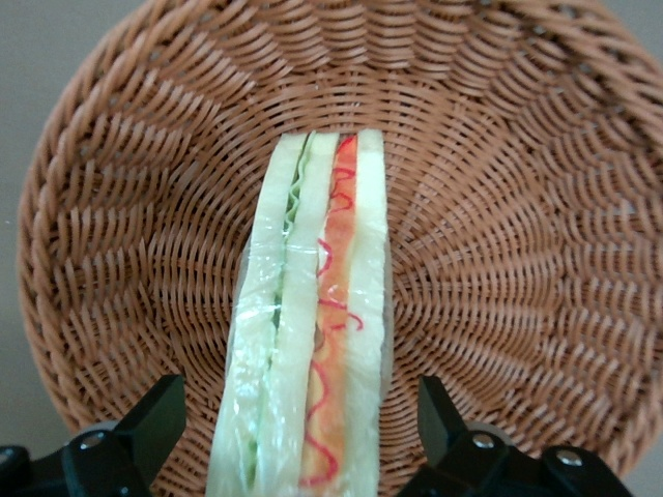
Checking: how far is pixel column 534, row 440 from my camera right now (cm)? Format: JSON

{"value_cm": 21.1}

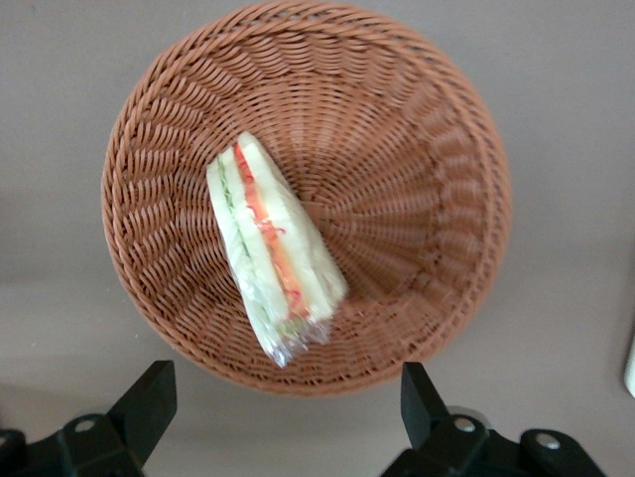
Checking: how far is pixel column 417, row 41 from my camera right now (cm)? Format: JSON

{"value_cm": 23.3}

